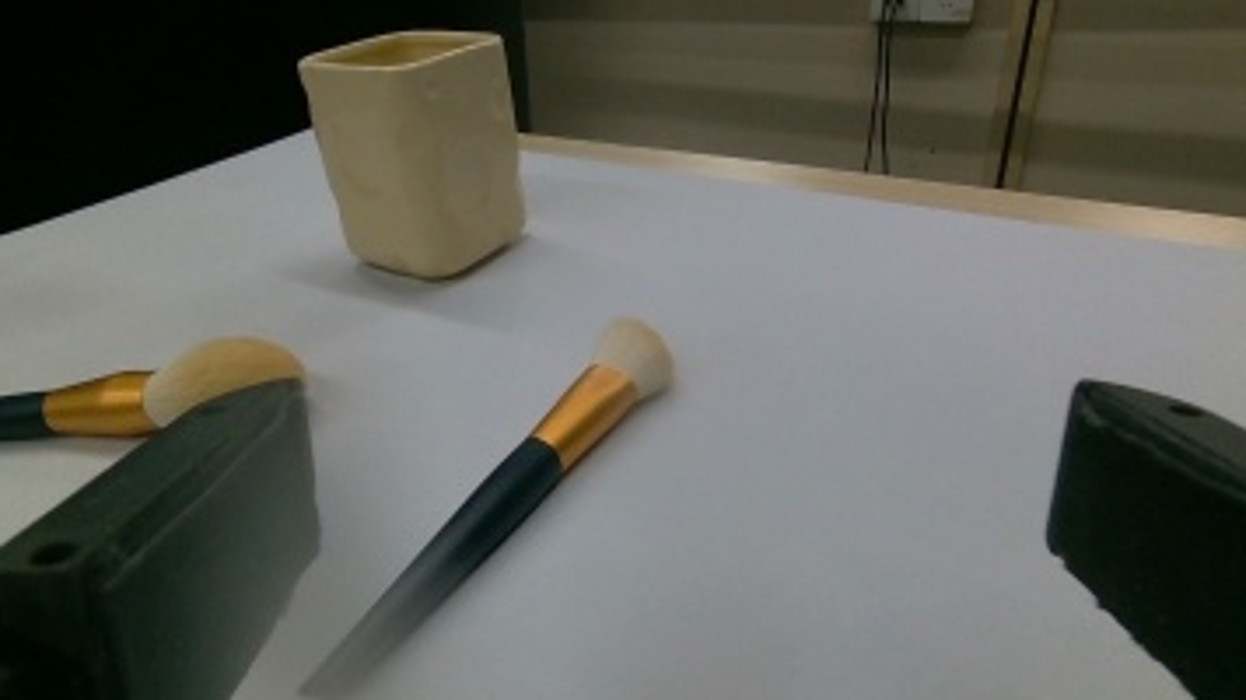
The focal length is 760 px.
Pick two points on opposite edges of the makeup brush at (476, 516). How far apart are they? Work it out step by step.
True size ≈ 16.3 cm
Edges: (302, 691), (656, 337)
Size in pixels = sqrt((656 - 302)^2 + (691 - 337)^2) = 501 px
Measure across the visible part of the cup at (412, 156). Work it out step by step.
True size ≈ 9.7 cm
Edges: (329, 178), (516, 131)
Size in pixels = sqrt((516 - 329)^2 + (178 - 131)^2) = 193 px
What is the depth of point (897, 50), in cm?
137.9
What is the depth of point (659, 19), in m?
1.566
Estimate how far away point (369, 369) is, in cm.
32.6
